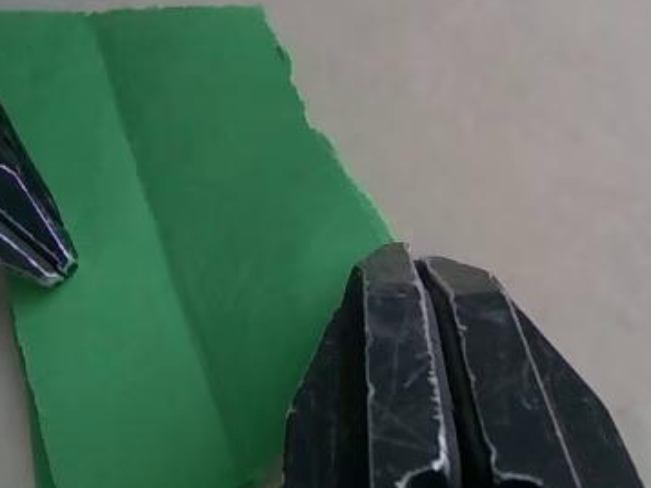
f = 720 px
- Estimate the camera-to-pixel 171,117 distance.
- Depth: 156 millimetres.
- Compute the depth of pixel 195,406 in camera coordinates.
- Roughly 125 millimetres.
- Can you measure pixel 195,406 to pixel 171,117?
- My estimate is 65 millimetres.
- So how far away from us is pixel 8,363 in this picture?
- Around 149 millimetres.
